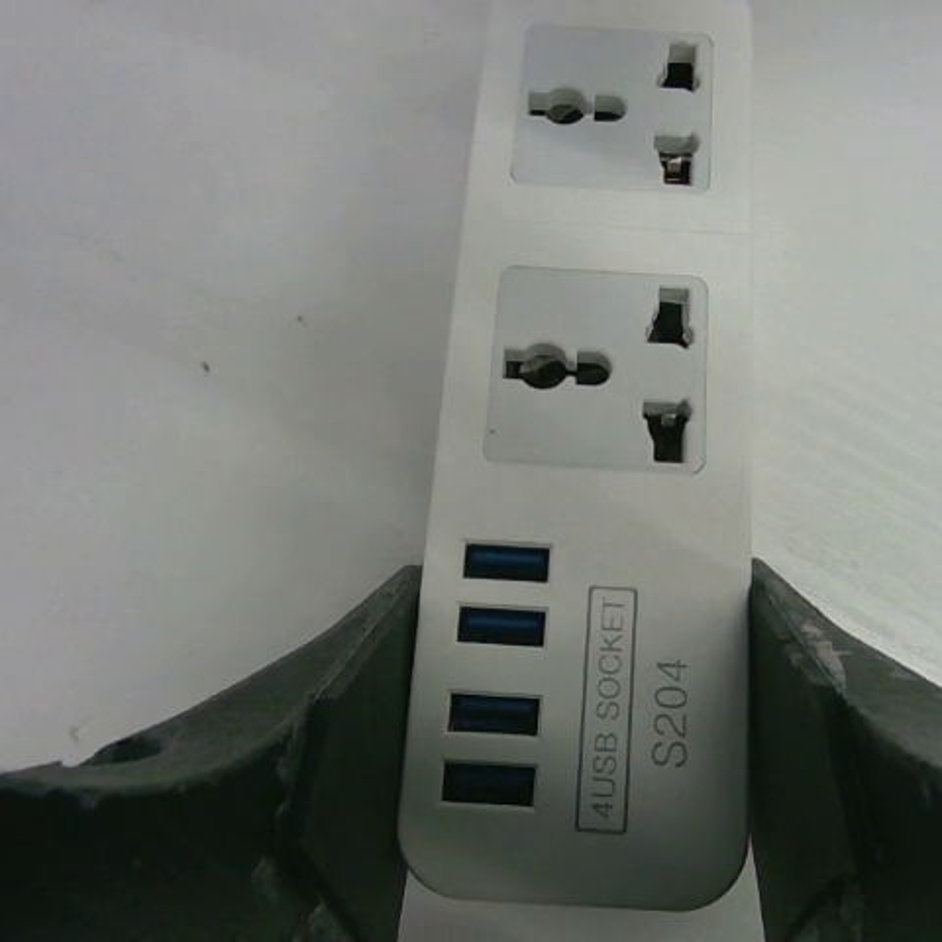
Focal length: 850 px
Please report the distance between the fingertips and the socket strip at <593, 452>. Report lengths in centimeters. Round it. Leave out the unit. 3
